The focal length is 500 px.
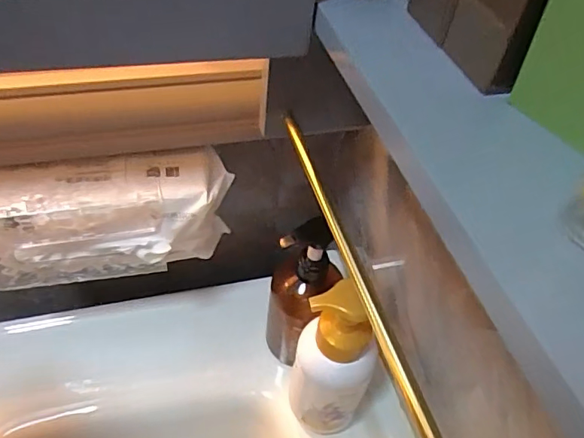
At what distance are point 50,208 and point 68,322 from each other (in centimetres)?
21.1

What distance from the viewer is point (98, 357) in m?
0.588

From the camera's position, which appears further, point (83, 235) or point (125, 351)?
point (125, 351)

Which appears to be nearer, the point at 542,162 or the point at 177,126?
the point at 542,162

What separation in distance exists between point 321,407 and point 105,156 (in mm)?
312

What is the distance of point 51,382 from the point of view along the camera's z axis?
1.880 feet

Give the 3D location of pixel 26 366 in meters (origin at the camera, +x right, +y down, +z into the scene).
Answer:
(-0.313, 0.175, 0.567)

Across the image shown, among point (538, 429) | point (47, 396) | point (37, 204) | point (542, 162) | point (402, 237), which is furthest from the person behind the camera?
point (47, 396)

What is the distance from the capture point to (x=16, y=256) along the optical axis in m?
0.451

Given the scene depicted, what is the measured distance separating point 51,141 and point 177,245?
15.5 centimetres

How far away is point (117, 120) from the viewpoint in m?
0.447

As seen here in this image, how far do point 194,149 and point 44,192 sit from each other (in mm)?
145

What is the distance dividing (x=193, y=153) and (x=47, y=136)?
13.5 centimetres

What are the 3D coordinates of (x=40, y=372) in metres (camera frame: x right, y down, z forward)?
(-0.298, 0.182, 0.571)

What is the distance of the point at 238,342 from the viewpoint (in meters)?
0.613

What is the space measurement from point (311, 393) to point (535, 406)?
19.1cm

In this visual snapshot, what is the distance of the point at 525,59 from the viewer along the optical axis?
24.2 centimetres

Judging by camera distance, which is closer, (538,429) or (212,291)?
(538,429)

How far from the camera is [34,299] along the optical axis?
0.649m

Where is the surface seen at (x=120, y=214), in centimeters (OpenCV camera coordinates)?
(-15.8, -0.4, 45.0)

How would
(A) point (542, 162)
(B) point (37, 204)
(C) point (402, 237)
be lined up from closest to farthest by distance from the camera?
(A) point (542, 162)
(B) point (37, 204)
(C) point (402, 237)

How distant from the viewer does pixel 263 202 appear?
631 millimetres

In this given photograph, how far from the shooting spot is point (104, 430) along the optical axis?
1.795 ft
